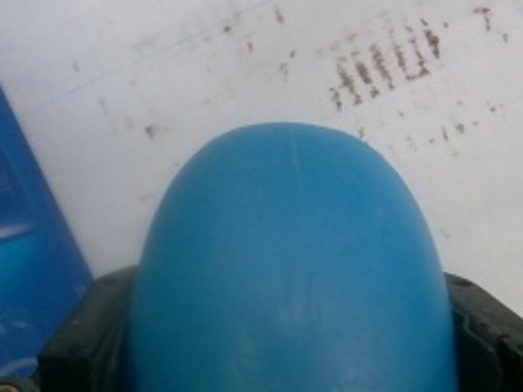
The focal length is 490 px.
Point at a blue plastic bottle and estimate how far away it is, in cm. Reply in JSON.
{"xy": [288, 307], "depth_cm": 7.5}
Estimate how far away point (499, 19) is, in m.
0.295
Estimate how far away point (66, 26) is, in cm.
29.2
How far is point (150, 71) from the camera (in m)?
0.300
